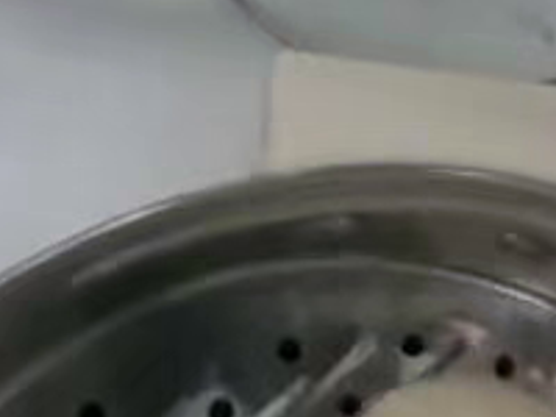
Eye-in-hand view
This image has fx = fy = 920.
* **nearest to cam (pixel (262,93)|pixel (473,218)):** pixel (473,218)
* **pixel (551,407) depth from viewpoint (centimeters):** 24.7
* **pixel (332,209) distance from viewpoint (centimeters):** 19.4
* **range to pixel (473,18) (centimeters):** 44.5
